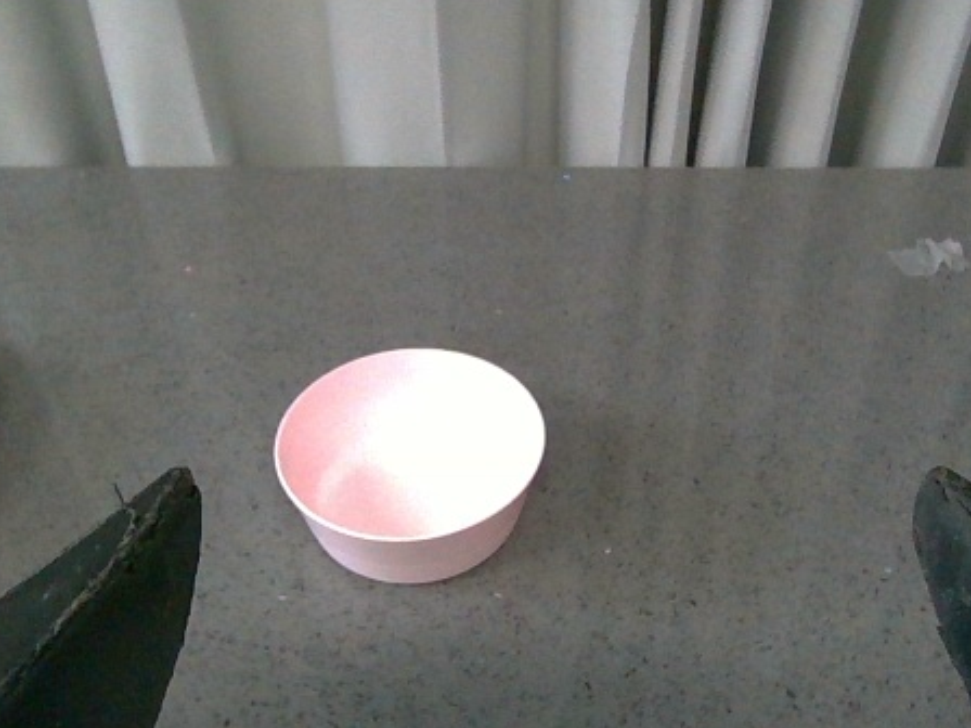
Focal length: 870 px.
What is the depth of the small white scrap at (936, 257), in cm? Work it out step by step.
True span: about 5.2 cm
Edge pixels: (889, 257), (965, 257)
Apparent span = 965 - 889 = 76 px
Distance from the camera = focal length * true span / apparent span = 870 * 5.2 / 76 = 59.5 cm
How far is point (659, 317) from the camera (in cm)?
53.7
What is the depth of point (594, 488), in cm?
41.8
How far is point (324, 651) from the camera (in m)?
0.34
